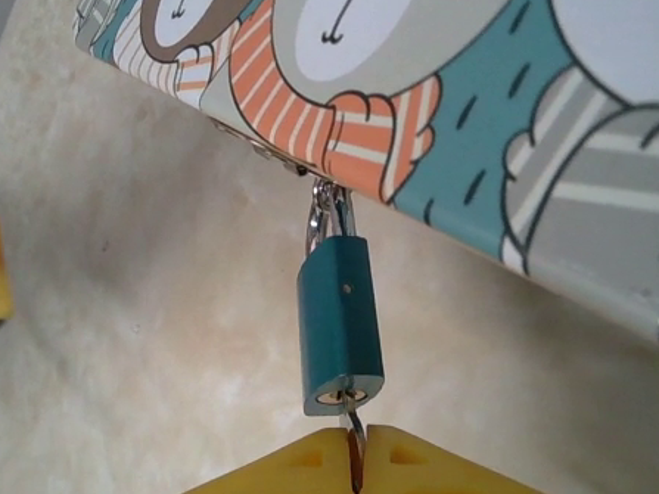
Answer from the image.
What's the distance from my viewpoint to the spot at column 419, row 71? The spot at column 419, row 71 sits about 0.061m away.
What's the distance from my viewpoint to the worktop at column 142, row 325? The worktop at column 142, row 325 sits about 0.233m away.
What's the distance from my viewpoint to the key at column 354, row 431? The key at column 354, row 431 sits about 0.088m away.
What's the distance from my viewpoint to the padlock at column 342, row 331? The padlock at column 342, row 331 sits about 0.089m away.
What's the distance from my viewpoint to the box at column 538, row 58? The box at column 538, row 58 sits about 0.052m away.
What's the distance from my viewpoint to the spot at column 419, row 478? The spot at column 419, row 478 sits about 0.073m away.
